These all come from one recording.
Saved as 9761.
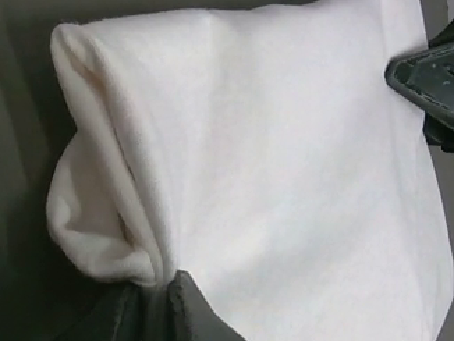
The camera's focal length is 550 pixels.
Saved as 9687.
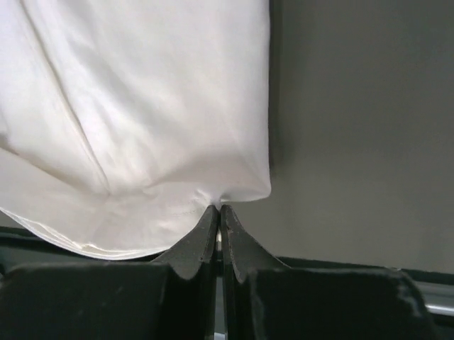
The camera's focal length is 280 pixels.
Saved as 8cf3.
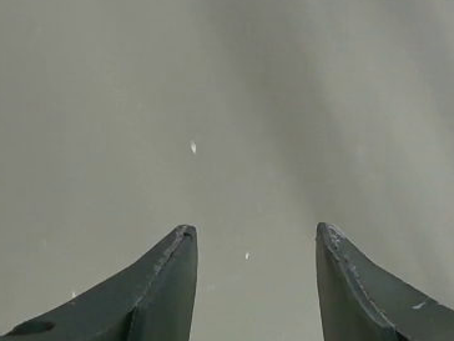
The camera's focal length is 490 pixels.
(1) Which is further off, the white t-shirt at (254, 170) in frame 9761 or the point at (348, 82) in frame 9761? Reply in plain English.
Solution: Between the white t-shirt at (254, 170) in frame 9761 and the point at (348, 82) in frame 9761, the one lying at greater depth is the point at (348, 82) in frame 9761.
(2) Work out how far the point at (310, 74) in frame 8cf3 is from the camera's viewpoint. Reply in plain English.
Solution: The distance between the lens and the point at (310, 74) in frame 8cf3 is 50.2 centimeters.
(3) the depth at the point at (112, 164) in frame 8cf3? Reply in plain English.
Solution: By my estimate, the point at (112, 164) in frame 8cf3 is 41.1 centimeters from the camera.
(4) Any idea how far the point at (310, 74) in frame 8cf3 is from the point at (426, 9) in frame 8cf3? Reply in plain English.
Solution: Between the point at (310, 74) in frame 8cf3 and the point at (426, 9) in frame 8cf3, the distance is 20.2 centimeters.
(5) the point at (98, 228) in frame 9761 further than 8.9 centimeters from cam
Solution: Yes
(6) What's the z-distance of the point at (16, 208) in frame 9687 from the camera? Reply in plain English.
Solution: The point at (16, 208) in frame 9687 has a depth from the camera of 21.2 centimeters.
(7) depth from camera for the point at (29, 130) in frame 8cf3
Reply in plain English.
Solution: The depth of the point at (29, 130) in frame 8cf3 is 39.1 centimeters.
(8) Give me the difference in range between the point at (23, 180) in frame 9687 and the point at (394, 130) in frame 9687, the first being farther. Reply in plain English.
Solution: The additional distance from the camera to the point at (23, 180) in frame 9687, beyond the point at (394, 130) in frame 9687, is 7.8 centimeters.
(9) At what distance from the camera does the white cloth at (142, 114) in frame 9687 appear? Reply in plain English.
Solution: In camera coordinates, the white cloth at (142, 114) in frame 9687 has a depth of 16.4 centimeters.
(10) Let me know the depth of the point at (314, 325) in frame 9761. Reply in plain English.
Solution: The point at (314, 325) in frame 9761 has a depth from the camera of 20.7 centimeters.
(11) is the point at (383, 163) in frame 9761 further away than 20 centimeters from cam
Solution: Yes
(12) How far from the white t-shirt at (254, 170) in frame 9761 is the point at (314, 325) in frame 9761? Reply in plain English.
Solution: The point at (314, 325) in frame 9761 and the white t-shirt at (254, 170) in frame 9761 sit about 6.7 centimeters from each other.
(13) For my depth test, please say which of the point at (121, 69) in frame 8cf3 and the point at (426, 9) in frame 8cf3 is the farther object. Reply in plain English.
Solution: When the point at (121, 69) in frame 8cf3 and the point at (426, 9) in frame 8cf3 are compared by camera distance, the farther is the point at (426, 9) in frame 8cf3.
